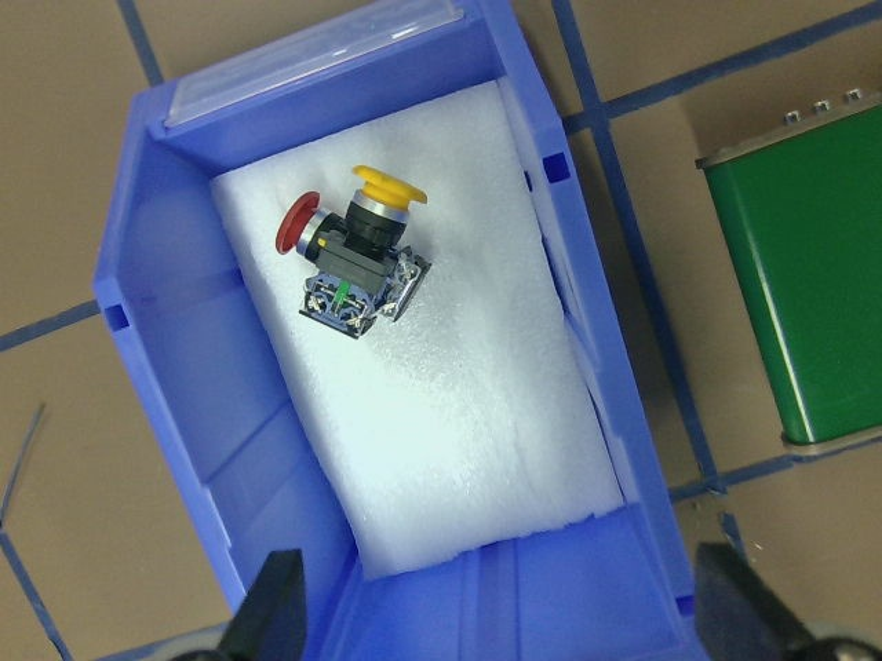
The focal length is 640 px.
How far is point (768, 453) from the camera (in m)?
0.400
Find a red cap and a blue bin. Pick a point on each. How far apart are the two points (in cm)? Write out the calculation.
Red cap: pixel (295, 221), depth: about 33.0 cm
Blue bin: pixel (598, 588), depth: about 32.5 cm
Difference across the image: about 24.4 cm
Depth difference = 33.0 - 32.5 = 0.5 cm
Straight-line distance = sqrt(difference across the image^2 + depth difference^2) = sqrt(24.4^2 + 0.5^2) = 24.4 cm
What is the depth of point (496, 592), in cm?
35.0
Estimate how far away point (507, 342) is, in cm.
36.6
